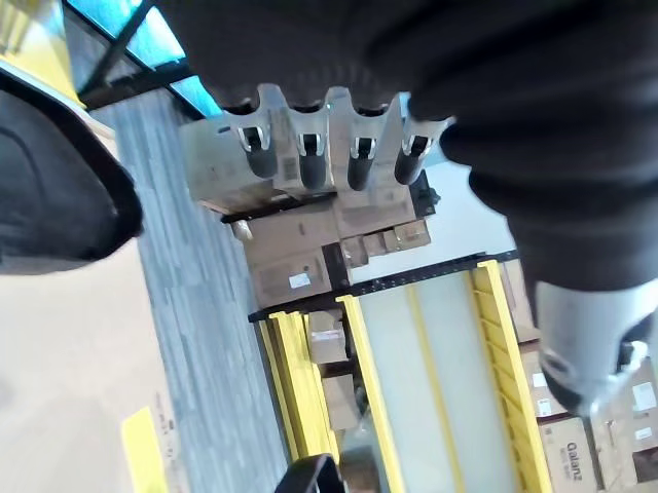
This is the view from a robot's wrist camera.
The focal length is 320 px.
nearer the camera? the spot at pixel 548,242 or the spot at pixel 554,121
spot at pixel 554,121
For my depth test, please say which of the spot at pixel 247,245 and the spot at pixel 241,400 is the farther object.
spot at pixel 247,245
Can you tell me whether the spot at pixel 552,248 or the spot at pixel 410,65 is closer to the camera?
spot at pixel 410,65
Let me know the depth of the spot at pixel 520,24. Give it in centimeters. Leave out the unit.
7.6
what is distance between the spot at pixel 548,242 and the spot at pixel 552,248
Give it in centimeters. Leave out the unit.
0.3
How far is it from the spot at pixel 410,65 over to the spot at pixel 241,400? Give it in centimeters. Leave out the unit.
147.1
